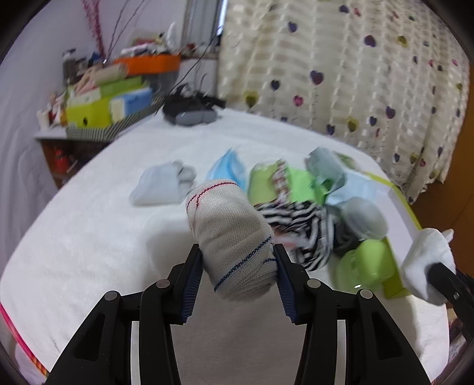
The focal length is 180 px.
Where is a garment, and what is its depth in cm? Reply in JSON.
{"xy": [234, 237], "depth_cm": 9.9}
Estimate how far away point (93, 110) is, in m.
0.33
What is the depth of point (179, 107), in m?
0.39
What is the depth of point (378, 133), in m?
0.65
